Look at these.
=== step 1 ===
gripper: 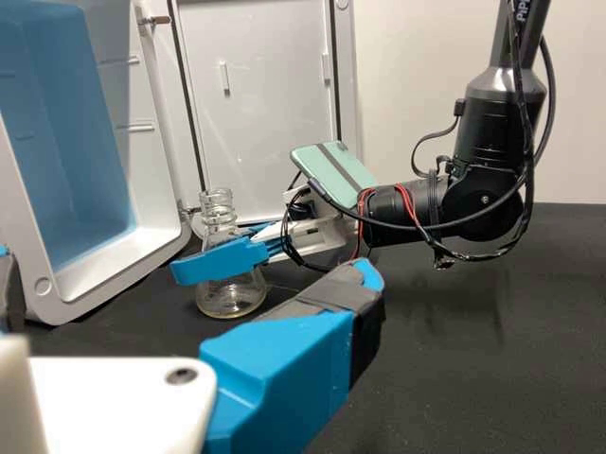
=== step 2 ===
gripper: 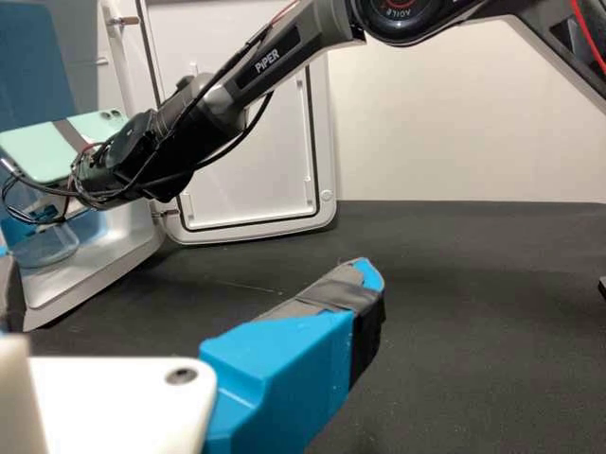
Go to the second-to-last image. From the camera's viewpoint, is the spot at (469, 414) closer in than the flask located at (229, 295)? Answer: Yep
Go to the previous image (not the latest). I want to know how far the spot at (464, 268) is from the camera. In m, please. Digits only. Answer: 0.517
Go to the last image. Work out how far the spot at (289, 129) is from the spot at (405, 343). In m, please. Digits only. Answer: 0.352
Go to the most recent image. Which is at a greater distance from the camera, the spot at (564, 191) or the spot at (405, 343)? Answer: spot at (564, 191)
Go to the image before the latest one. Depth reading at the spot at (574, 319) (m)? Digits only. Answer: 0.404
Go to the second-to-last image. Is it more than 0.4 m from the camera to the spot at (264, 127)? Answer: Yep
